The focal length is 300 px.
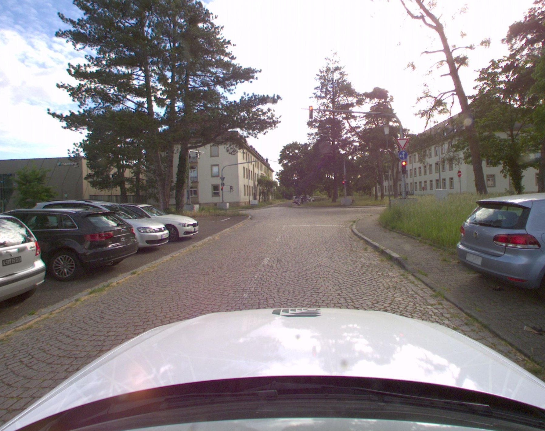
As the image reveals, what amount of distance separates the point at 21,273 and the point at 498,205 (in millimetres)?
7227

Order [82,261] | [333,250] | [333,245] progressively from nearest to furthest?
[82,261] → [333,250] → [333,245]

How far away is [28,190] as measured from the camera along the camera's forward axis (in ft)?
138

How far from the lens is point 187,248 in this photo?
10559mm

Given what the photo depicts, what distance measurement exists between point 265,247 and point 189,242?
3943 millimetres

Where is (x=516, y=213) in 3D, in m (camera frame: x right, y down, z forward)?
(3.57, -0.02, 4.08)

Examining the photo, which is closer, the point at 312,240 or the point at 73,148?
the point at 312,240

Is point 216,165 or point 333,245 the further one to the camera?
point 216,165

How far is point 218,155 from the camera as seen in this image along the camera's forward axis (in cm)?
5288

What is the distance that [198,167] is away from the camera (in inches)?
2099

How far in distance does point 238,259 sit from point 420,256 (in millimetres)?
4417

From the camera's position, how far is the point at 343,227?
1487 cm

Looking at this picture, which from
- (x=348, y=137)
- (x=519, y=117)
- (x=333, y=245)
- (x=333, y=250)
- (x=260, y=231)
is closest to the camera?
(x=333, y=250)

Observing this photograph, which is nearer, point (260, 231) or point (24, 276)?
point (24, 276)

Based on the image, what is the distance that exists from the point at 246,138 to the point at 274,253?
1436 cm

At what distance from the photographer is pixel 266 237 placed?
1164 cm

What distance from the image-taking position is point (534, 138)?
2393cm

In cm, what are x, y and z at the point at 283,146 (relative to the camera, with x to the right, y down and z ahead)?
(248, -1417, 6083)

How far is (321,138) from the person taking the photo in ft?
142

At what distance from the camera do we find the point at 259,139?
76.8ft

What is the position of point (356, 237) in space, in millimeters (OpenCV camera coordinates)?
(3196, 794, 10994)

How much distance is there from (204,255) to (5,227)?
4.43 metres

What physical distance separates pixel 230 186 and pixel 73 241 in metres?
37.7
